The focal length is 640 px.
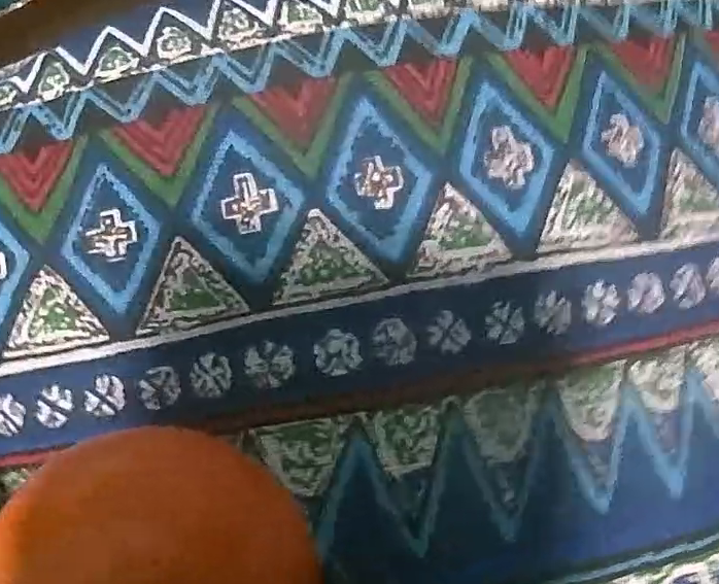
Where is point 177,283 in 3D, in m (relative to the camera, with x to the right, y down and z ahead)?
(-0.045, -0.002, 0.156)

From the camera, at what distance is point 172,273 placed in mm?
156

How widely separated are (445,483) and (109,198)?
0.111 meters

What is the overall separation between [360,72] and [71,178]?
0.270 feet

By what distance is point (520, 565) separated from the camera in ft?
0.450

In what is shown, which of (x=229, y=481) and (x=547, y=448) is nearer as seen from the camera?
(x=229, y=481)

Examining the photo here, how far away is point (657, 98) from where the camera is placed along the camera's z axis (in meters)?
0.168

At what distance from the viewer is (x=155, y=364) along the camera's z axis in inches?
5.89

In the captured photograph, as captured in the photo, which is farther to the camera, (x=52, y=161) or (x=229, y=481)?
(x=52, y=161)

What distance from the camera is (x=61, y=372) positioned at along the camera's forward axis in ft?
0.486

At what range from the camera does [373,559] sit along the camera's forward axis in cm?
13.8

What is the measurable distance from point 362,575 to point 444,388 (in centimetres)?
6.0

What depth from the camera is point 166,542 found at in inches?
3.40

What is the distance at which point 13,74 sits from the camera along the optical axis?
15.7 cm

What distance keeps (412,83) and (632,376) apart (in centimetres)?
9.2

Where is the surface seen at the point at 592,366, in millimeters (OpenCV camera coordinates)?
(60, 16, 153)

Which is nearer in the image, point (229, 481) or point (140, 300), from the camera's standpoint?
point (229, 481)

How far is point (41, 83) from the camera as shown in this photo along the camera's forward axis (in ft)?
0.513

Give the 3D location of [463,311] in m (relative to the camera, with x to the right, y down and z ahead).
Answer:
(0.026, 0.004, 0.156)

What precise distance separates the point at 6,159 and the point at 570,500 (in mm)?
170

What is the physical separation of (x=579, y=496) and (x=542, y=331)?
0.040 m
